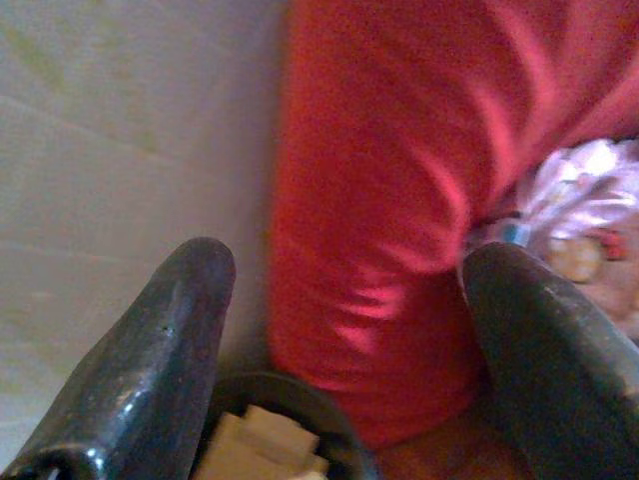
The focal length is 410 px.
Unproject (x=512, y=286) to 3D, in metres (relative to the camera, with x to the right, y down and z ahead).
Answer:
(0.039, 0.009, 0.079)

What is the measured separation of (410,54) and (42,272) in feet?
1.160

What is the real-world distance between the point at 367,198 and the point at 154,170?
0.651 feet

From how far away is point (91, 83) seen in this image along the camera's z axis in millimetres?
294

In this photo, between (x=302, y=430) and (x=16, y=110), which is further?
(x=302, y=430)

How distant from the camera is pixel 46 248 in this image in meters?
0.347

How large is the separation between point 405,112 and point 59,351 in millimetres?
420

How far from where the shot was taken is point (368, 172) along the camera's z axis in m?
0.298

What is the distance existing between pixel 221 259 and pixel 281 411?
1.816 ft

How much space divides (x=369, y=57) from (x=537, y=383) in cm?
21.1

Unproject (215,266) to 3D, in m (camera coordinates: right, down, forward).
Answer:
(-0.022, 0.006, 0.088)

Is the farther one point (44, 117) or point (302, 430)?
point (302, 430)

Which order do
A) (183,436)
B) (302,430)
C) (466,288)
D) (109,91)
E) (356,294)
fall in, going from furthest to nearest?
(302,430) → (356,294) → (109,91) → (466,288) → (183,436)

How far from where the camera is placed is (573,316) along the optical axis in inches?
2.58

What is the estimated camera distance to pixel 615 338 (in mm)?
61

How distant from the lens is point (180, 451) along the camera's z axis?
66 mm

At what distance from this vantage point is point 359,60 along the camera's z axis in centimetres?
23.6

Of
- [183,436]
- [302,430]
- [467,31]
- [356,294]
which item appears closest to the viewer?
[183,436]

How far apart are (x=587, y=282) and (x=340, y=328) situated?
0.948 ft

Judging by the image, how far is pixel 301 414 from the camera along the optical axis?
57.5 cm

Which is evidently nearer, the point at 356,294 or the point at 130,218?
the point at 130,218

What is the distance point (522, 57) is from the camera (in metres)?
0.257

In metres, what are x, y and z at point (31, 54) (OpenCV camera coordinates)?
(-0.187, -0.123, 0.263)
